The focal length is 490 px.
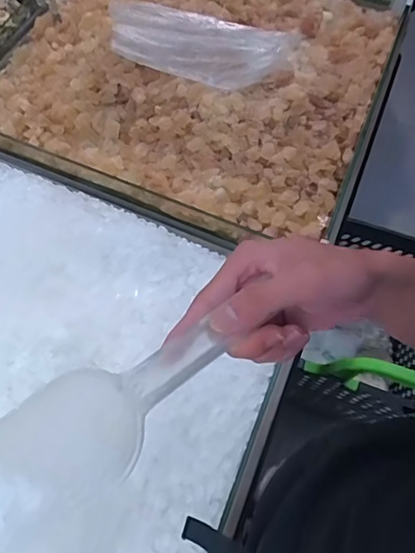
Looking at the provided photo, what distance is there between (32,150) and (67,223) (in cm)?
19.5

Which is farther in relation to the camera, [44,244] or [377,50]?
[377,50]

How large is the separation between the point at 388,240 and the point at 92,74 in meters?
0.807

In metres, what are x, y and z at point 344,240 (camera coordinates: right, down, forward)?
(0.346, -0.092, 1.241)

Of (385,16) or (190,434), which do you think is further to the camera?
(385,16)

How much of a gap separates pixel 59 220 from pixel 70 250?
0.061m

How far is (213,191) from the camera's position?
0.877m

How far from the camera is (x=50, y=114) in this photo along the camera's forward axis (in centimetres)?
91.4

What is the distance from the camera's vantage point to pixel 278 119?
36.45 inches

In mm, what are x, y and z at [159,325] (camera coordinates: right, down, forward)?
(-72, 72, 735)

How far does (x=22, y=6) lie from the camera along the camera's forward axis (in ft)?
3.439

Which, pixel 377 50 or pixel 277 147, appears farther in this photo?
pixel 377 50

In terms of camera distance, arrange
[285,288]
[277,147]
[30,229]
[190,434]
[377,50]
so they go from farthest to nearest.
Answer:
1. [377,50]
2. [277,147]
3. [30,229]
4. [190,434]
5. [285,288]

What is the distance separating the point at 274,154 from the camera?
0.909 meters

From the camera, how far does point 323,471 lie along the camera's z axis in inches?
18.77

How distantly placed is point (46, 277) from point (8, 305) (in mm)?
86

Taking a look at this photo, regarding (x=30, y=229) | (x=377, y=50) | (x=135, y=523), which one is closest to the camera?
(x=135, y=523)

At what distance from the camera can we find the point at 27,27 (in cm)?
100.7

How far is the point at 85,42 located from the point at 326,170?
21.70 inches

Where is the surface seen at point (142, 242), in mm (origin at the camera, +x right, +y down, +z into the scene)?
(-109, -58, 807)

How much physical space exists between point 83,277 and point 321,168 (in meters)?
0.495

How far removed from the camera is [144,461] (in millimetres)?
649

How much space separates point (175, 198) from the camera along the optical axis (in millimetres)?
874
